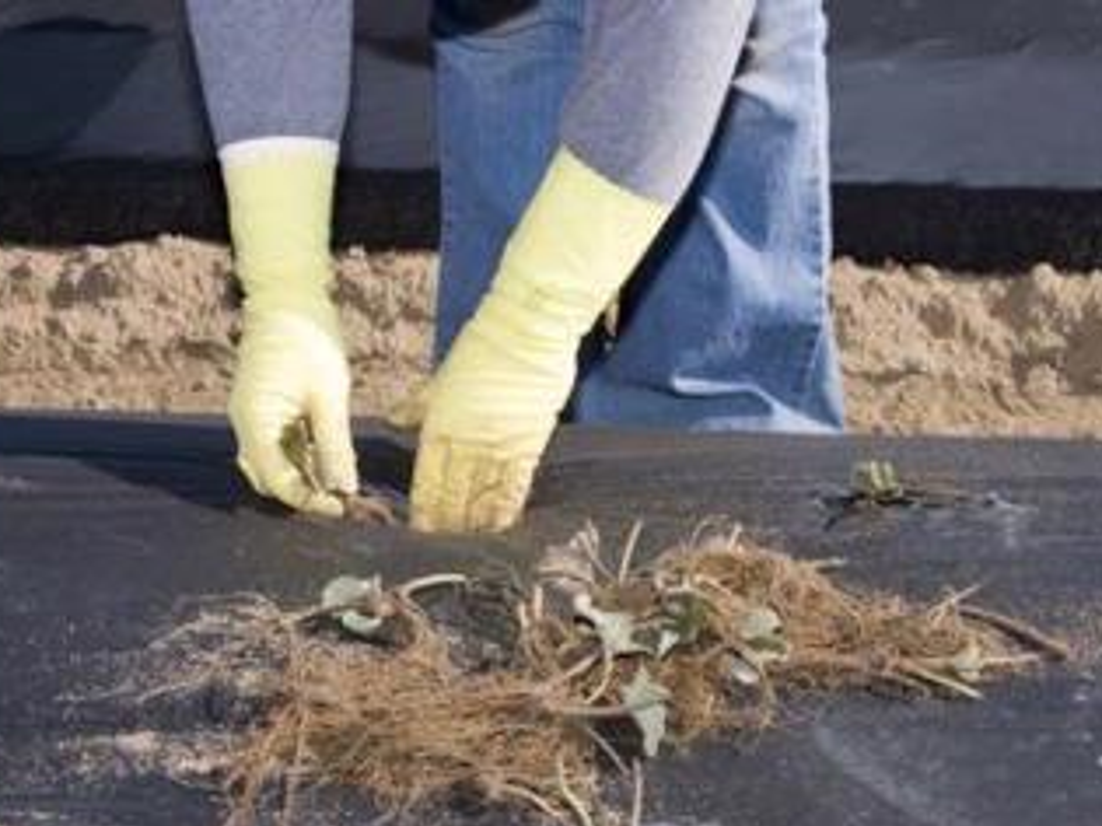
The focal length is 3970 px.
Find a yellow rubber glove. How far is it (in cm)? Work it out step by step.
Position in the image: (526, 348)
Edge pixels: (435, 530), (606, 180)
Apparent span = √((606 - 435)² + (530 - 180)²) = 390 px
Actual span ≈ 26.0 cm
Distance = focal length · actual span / apparent span = 3970 · 26.0 / 390 = 264.7 cm
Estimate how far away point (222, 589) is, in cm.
247.6
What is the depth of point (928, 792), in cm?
218.4
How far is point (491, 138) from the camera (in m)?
3.166
